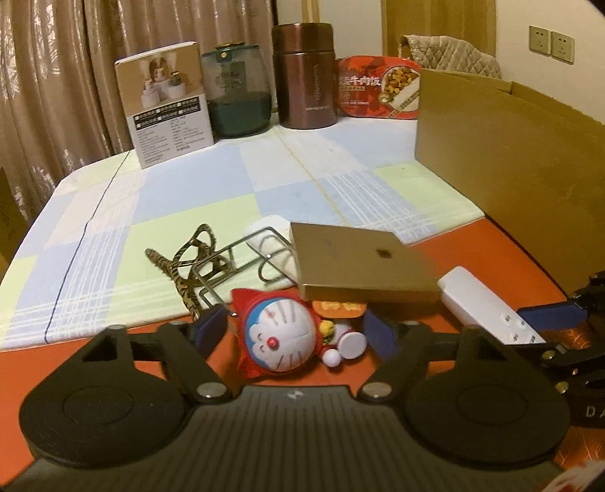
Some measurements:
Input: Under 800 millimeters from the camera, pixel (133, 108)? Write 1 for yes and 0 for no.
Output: 1
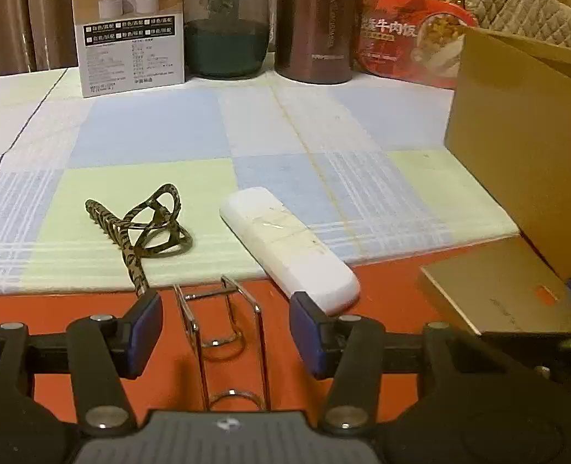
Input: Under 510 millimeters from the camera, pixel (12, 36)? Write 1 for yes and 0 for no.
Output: 0
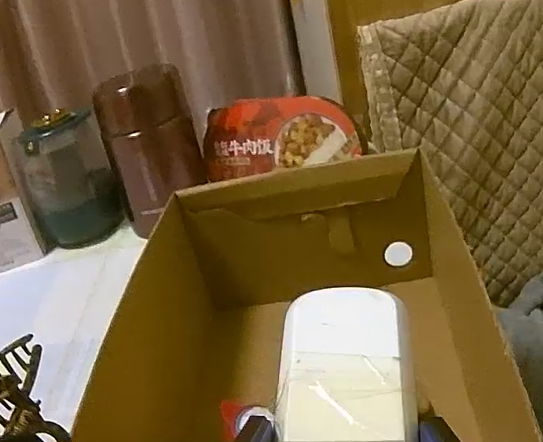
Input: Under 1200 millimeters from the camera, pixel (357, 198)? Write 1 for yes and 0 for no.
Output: 1
